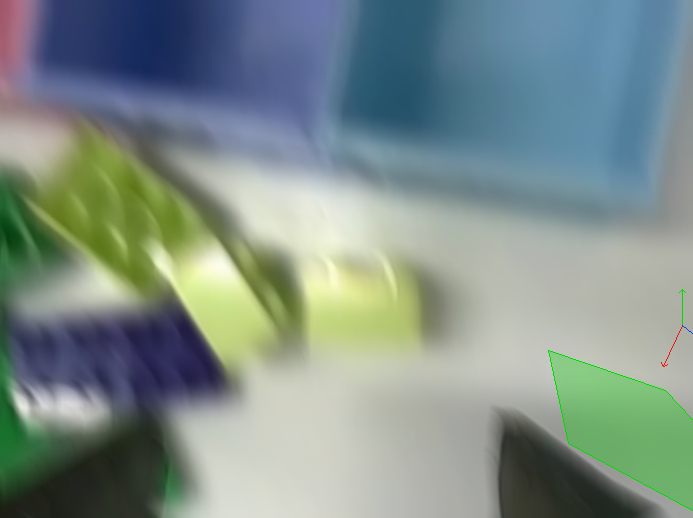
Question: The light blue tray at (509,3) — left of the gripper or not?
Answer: no

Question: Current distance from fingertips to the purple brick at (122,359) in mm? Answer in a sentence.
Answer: Measured at the fingertips, my distance to the purple brick at (122,359) is 124 millimetres.

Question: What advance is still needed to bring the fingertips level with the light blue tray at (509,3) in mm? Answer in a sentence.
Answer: To be level with the light blue tray at (509,3), the gripper must still advance 151 millimetres.

